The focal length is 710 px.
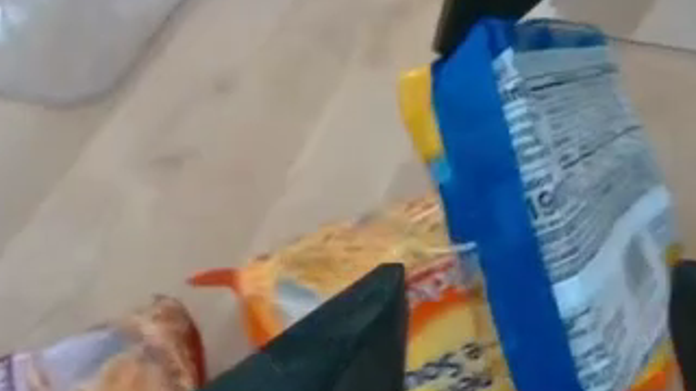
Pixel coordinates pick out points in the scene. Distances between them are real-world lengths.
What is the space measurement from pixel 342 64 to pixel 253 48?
0.156 feet

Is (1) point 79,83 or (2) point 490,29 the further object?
(1) point 79,83

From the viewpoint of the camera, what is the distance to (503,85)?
156mm

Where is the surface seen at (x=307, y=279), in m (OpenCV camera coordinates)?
(-0.012, 0.029, 0.250)

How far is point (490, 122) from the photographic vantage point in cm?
15.7

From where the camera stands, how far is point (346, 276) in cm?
24.9

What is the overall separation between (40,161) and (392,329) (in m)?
0.287

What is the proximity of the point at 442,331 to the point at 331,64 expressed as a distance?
176 millimetres

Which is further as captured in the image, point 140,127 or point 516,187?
point 140,127

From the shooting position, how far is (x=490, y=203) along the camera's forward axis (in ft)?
0.521

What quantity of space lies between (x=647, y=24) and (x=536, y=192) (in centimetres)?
24.4

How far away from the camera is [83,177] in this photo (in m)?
0.333

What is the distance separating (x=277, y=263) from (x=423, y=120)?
10.6 cm

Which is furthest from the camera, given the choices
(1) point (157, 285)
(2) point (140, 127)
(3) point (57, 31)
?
(3) point (57, 31)

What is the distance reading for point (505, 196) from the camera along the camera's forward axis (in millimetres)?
157

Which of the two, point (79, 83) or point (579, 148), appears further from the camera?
point (79, 83)

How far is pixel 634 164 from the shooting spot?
7.63 inches

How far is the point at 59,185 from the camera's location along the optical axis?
332 mm

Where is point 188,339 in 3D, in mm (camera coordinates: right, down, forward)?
(-50, 47, 242)

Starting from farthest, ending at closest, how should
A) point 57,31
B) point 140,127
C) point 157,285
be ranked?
point 57,31 → point 140,127 → point 157,285

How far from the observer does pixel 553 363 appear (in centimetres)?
15.6

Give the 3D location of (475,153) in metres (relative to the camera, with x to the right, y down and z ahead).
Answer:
(0.029, -0.010, 0.160)

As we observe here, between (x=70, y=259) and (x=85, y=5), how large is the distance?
161 mm
